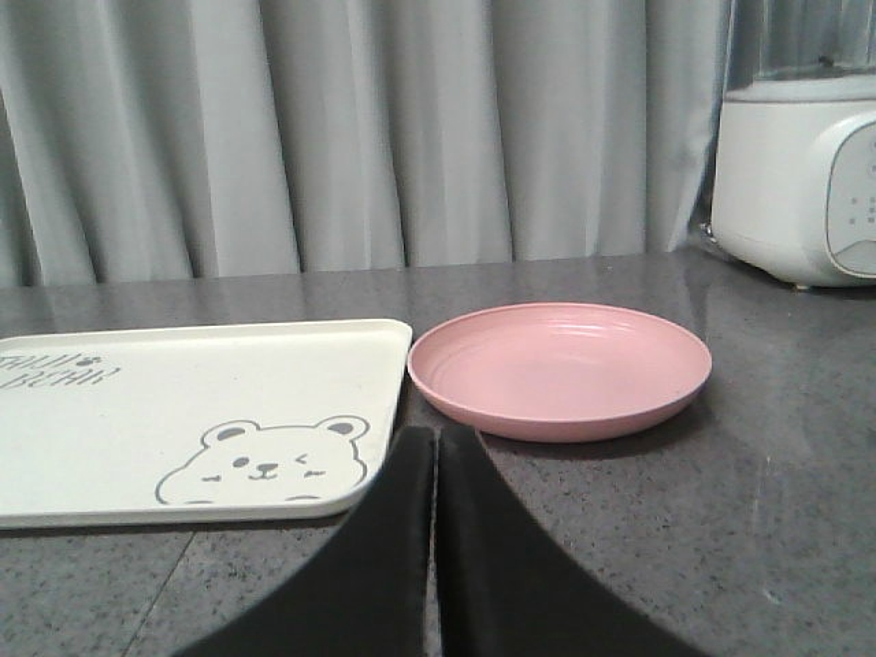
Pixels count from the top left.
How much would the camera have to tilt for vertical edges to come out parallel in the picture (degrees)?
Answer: Approx. 20 deg.
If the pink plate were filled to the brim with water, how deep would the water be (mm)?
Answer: Approx. 23 millimetres.
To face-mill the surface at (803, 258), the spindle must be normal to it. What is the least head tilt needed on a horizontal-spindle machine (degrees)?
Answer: Approx. 22 deg.
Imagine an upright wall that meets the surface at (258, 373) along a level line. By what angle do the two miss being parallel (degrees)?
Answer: Approx. 89 deg.
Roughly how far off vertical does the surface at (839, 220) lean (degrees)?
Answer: Approx. 3 deg.
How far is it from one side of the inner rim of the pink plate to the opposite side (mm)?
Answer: Approx. 191 millimetres.
